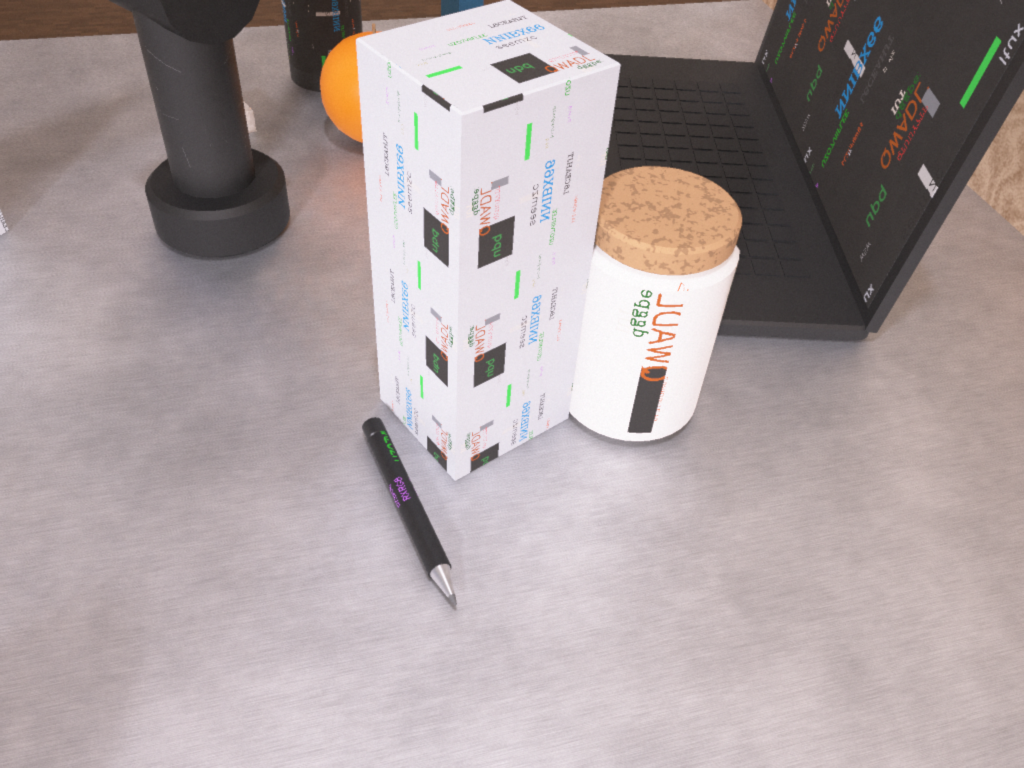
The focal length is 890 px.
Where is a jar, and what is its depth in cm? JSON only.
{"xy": [653, 300], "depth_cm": 40.1}
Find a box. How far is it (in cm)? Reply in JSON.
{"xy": [481, 221], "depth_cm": 34.7}
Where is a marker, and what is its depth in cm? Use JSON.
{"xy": [410, 506], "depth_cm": 42.4}
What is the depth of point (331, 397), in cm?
48.7
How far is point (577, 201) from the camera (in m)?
0.377
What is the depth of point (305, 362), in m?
0.505
